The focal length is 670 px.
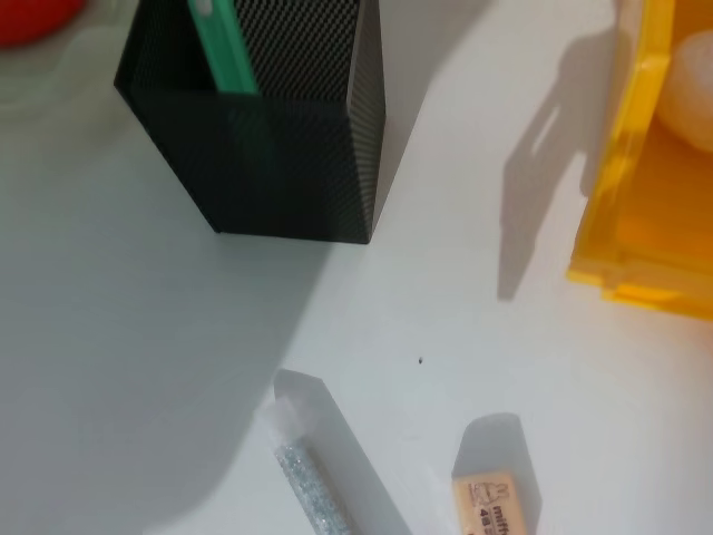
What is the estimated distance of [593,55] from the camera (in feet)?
1.06

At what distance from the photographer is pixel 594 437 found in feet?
0.84

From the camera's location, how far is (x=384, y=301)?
0.28 metres

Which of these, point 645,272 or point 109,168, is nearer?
point 645,272

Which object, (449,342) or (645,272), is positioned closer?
(645,272)

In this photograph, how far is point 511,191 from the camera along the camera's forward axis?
0.30m

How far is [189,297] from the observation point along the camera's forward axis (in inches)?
11.53

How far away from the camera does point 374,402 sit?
0.27 m

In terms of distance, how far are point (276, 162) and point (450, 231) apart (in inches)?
3.66

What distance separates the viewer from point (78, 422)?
0.28 m

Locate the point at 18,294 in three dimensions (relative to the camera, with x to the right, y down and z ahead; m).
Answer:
(-0.152, 0.011, 0.300)

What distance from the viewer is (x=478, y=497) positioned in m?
0.24

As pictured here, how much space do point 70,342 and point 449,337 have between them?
0.525 ft

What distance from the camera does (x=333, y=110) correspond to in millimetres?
200

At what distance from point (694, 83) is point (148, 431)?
25.7cm

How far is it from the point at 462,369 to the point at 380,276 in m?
0.05

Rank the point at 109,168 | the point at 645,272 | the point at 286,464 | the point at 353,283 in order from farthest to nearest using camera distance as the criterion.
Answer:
1. the point at 109,168
2. the point at 353,283
3. the point at 286,464
4. the point at 645,272

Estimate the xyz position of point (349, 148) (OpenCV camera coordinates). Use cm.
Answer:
(-0.5, -3.9, 21.9)

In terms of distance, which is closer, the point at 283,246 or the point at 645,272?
the point at 645,272

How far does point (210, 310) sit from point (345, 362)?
6.4cm

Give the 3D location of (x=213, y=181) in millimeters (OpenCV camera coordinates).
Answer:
(-56, -33, 253)

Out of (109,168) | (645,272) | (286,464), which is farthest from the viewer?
(109,168)

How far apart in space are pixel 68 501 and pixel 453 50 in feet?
0.86
